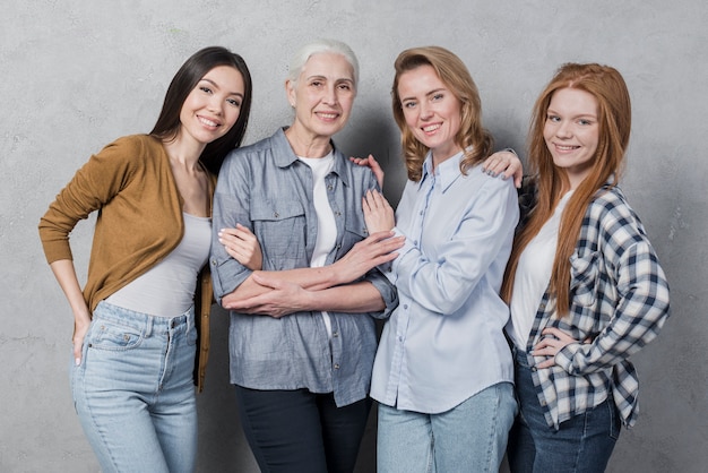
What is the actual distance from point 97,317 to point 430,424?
1010 mm

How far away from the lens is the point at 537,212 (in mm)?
2092

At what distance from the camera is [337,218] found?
7.07 feet

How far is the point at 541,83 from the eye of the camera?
264cm

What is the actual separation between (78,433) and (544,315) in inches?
77.3

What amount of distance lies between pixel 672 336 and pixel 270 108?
1782 millimetres

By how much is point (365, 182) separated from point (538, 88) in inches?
33.5

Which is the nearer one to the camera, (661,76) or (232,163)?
(232,163)

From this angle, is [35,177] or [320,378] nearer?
[320,378]

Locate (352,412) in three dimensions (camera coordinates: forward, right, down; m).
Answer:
(2.14, -0.01, 0.54)

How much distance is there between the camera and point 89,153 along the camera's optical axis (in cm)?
268

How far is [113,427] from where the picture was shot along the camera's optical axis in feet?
6.25

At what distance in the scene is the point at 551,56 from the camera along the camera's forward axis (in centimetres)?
262

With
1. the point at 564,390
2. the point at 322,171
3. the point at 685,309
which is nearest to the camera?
the point at 564,390

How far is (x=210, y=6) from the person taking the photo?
2.63 m

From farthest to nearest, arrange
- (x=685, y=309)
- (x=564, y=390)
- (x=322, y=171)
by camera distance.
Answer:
(x=685, y=309) > (x=322, y=171) > (x=564, y=390)

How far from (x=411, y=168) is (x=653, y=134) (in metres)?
0.98

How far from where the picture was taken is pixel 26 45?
2605mm

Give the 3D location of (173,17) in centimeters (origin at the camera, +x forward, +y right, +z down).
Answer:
(262, -68, -83)

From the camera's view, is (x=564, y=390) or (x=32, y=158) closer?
(x=564, y=390)

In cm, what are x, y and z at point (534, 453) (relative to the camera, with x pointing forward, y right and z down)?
(195, 51, 61)

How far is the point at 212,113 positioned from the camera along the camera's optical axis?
2.09m

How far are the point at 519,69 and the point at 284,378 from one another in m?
1.49
